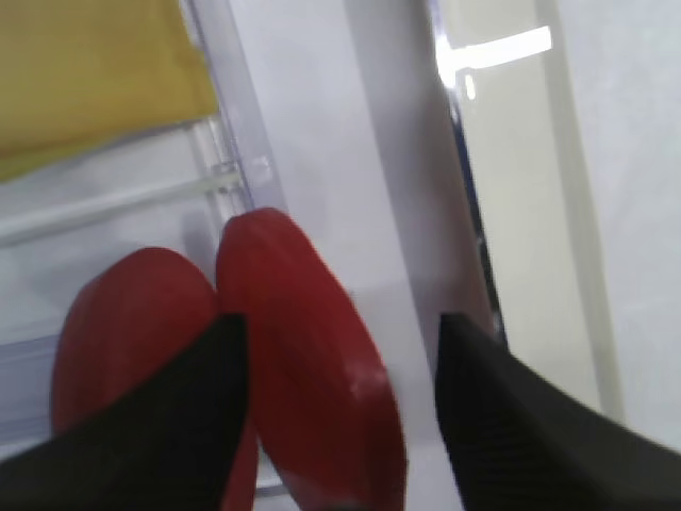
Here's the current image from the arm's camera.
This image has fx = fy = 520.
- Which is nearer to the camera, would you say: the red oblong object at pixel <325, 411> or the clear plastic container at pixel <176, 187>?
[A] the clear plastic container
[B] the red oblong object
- B
